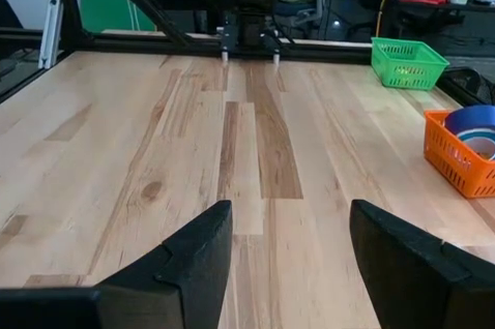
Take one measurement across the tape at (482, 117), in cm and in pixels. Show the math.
Real span ≈ 2.9 cm
Opposite edges: (475, 132), (476, 106)
Span in the image = sqrt((476 - 475)^2 + (132 - 106)^2) = 26 px
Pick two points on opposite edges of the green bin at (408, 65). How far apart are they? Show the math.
Real span ≈ 13.7 cm
Opposite edges: (372, 60), (444, 68)
Span in the image = sqrt((444 - 372)^2 + (68 - 60)^2) = 72 px
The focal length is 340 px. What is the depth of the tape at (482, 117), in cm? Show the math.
Depth = focal length * real span / span in the image = 340 * 2.9 / 26 = 37.9 cm
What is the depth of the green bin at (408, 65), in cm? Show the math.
Depth = focal length * real span / span in the image = 340 * 13.7 / 72 = 64.7 cm
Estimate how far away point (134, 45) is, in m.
0.692
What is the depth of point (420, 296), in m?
0.067
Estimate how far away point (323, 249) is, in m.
0.288
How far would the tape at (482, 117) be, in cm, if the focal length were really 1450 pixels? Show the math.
Depth = focal length * real span / span in the image = 1450 * 2.9 / 26 = 161.7 cm
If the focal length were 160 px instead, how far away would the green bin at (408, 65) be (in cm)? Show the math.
Depth = focal length * real span / span in the image = 160 * 13.7 / 72 = 30.4 cm
